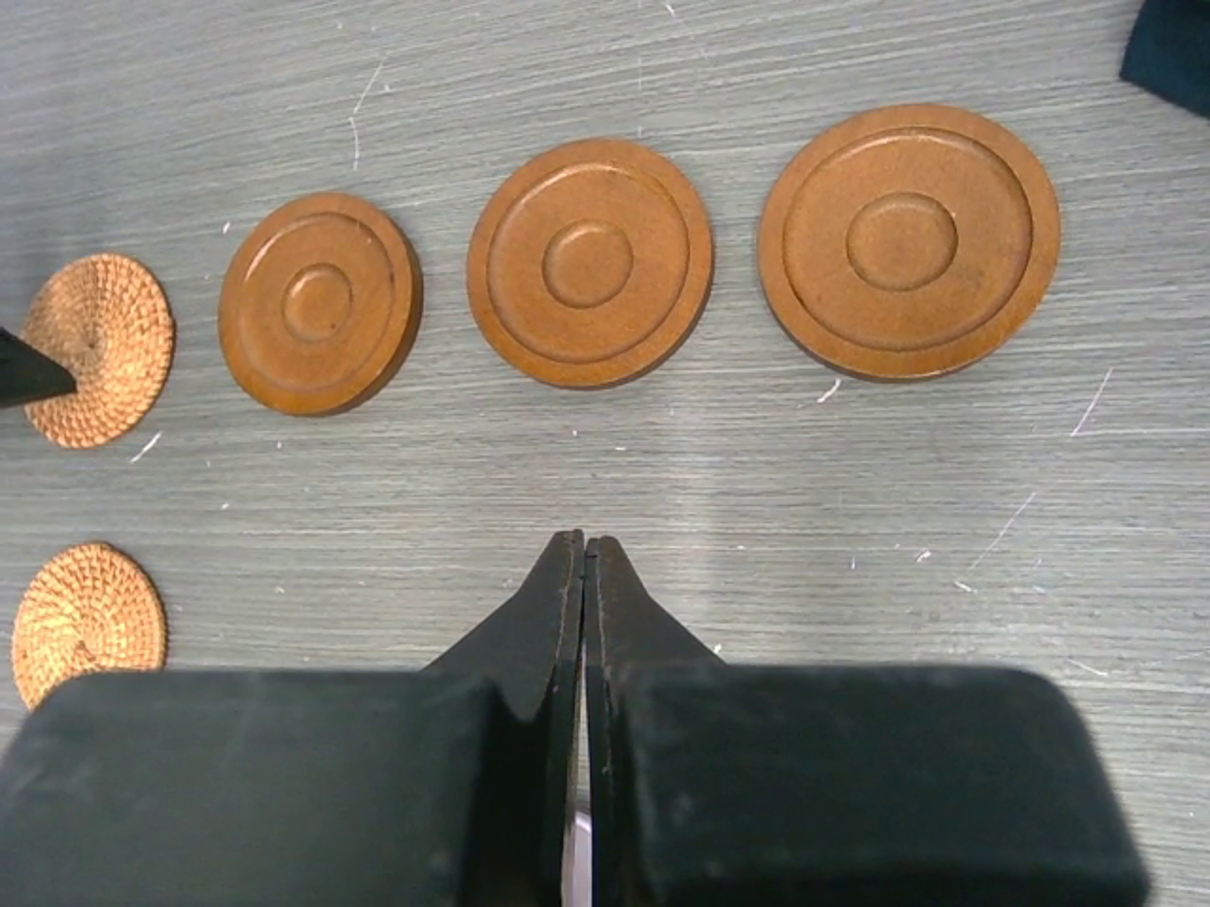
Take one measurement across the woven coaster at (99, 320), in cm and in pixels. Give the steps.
Actual size ≈ 10.5 cm
Opposite edges: (94, 256), (103, 443)
Size in the image = √((103 − 94)² + (443 − 256)²) = 187 px
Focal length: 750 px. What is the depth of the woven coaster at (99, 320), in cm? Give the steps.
Distance from the camera = focal length × actual size ÷ size in the image = 750 × 10.5 ÷ 187 = 42.1 cm
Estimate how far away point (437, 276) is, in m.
0.35
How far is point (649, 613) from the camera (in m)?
0.10
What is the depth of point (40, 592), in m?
0.39
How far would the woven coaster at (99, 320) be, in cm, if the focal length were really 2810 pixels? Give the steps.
Distance from the camera = focal length × actual size ÷ size in the image = 2810 × 10.5 ÷ 187 = 157.8 cm
